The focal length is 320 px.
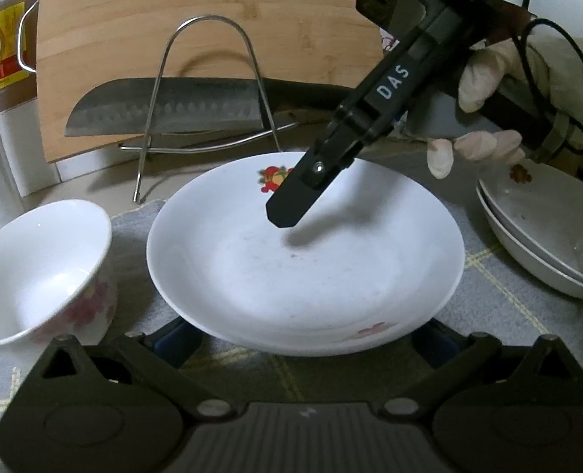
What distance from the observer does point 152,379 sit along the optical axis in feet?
0.224

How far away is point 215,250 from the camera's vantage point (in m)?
0.187

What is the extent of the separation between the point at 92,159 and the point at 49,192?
0.066 m

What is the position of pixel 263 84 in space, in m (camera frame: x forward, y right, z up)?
(0.253, -0.025, 0.131)

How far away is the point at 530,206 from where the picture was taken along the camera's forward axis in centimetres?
23.2

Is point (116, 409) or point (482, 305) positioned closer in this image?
point (116, 409)

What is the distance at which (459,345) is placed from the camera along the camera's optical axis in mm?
93

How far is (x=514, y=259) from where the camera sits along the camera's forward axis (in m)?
0.193

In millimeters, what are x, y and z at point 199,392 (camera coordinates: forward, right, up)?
(66, -22, -36)

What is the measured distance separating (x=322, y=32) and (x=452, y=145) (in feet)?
0.620

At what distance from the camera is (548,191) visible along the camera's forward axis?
237 millimetres

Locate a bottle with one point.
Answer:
(3, 45)

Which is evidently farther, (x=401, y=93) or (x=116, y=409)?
(x=401, y=93)

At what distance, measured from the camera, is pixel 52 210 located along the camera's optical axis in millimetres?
155

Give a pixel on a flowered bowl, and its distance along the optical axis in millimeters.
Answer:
(37, 272), 154 millimeters

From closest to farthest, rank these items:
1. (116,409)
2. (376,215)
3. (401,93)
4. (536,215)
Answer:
(116,409) → (401,93) → (376,215) → (536,215)

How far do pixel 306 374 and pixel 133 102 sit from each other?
236 mm

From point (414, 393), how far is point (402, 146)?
0.340 m

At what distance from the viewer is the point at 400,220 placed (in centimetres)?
18.6

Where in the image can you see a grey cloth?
[504, 319]
